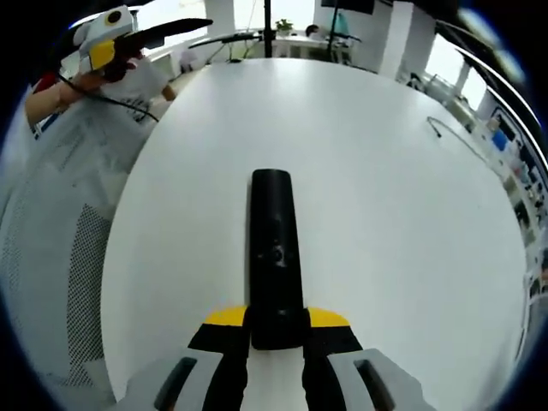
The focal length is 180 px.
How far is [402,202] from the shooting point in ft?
0.556

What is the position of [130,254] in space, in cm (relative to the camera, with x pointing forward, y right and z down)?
(13.7, -14.4, 3.3)

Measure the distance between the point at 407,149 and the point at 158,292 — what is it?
1.228ft

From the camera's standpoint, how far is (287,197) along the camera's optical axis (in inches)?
5.54

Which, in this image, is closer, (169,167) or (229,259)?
(229,259)

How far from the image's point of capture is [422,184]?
0.608ft

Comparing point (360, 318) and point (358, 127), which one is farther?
point (358, 127)

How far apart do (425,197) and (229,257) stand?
24.6 cm

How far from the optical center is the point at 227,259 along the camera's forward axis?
141 mm

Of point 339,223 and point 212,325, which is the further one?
point 339,223

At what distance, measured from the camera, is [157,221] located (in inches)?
6.10

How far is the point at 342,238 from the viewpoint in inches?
5.90

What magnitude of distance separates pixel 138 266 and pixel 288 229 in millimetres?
144

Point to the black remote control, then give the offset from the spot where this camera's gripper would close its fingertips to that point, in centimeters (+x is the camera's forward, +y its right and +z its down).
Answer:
(275,257), offset (-1.0, -1.1, -3.2)

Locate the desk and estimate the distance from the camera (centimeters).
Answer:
(377, 188), 17.6 centimeters

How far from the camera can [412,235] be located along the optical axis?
0.151 metres

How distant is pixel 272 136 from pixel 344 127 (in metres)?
0.114

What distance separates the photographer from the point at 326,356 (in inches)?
2.23

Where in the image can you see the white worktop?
(385,214)

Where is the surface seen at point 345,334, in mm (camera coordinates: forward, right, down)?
(71, 34, 55)
